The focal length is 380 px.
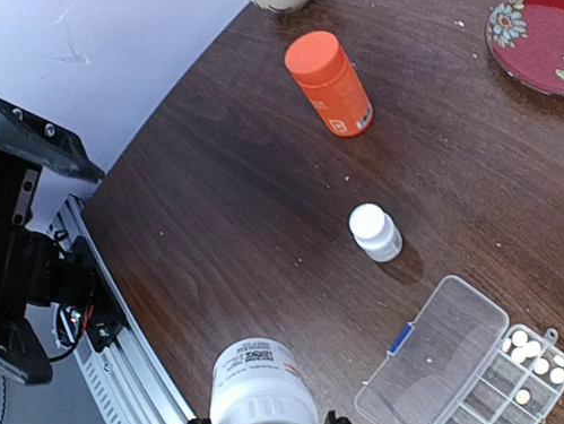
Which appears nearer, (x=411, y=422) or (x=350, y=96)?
(x=411, y=422)

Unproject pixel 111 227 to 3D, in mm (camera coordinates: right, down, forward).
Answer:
(-255, 22, 535)

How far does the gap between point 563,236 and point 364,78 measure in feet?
0.89

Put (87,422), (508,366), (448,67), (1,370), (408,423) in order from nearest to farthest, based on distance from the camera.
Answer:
(1,370) < (508,366) < (408,423) < (448,67) < (87,422)

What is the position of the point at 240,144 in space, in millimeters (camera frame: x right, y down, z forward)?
(-51, -84, 469)

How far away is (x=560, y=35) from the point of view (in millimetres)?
310

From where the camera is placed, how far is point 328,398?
30.6 centimetres

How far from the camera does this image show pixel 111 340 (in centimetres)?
44.6

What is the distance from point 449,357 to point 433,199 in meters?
0.14

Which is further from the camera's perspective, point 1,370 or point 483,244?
point 483,244

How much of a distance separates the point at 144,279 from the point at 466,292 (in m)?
0.37

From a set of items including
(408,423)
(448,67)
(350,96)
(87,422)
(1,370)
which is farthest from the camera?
(87,422)

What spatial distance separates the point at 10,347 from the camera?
0.454ft

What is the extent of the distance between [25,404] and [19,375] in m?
0.57

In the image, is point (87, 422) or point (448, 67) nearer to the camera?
point (448, 67)

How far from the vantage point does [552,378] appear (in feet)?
0.73

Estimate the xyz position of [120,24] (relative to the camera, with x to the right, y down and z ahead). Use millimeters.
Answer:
(-256, -307, 531)

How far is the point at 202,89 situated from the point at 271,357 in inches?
19.88

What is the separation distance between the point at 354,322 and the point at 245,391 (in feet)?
0.80

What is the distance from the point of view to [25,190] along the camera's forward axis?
0.589 feet

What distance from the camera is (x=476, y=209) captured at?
1.010 ft

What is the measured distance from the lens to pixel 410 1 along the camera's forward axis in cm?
42.9

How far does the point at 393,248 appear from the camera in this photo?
313mm
